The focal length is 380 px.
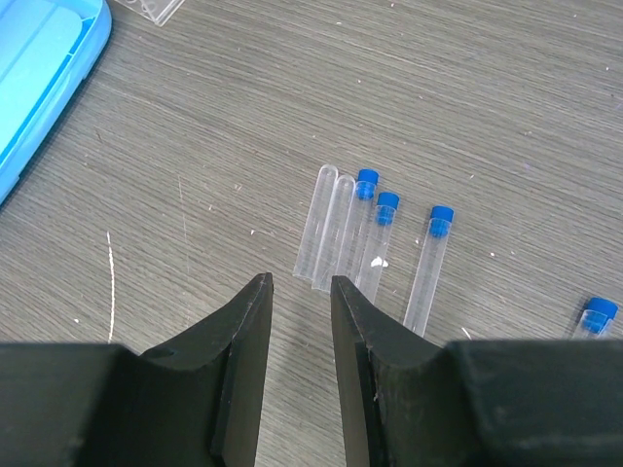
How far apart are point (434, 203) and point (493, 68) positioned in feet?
0.356

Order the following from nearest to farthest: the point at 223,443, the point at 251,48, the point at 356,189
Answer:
1. the point at 223,443
2. the point at 356,189
3. the point at 251,48

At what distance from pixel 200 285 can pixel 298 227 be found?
7.3cm

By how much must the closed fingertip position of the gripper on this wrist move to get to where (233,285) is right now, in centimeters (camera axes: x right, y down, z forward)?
(-4.4, 1.2, 9.2)

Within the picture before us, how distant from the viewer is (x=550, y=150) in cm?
24.1

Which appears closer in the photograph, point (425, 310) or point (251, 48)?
point (425, 310)

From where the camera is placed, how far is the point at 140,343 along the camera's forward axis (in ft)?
0.780

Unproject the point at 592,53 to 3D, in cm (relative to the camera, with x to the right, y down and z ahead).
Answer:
(19.3, -12.5, 25.6)

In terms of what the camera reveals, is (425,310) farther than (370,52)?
No

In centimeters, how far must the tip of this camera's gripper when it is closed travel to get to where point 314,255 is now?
9.1

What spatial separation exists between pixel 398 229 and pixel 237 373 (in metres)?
0.182

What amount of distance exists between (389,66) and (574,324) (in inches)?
7.95

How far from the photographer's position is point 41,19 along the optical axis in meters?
0.308

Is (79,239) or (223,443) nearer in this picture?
(223,443)

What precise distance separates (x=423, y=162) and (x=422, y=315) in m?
0.098

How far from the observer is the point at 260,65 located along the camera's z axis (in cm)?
28.3

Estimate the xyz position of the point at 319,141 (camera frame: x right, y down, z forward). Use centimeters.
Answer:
(0.9, -6.6, 26.1)

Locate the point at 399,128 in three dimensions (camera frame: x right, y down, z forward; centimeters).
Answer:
(6.3, -7.3, 25.7)

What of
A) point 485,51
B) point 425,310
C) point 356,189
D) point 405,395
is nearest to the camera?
point 405,395

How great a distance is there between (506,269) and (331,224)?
0.354 ft

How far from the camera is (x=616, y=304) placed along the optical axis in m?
0.213

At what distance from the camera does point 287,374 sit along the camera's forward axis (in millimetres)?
223

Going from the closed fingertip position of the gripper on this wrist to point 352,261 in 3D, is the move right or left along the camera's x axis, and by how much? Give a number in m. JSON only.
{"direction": "right", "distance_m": 0.031}

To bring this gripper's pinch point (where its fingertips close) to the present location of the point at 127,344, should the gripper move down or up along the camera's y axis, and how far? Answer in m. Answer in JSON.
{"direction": "down", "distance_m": 0.049}

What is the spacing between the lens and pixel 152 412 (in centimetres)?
4.3

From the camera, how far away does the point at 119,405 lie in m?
0.035

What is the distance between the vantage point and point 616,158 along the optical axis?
0.235 meters
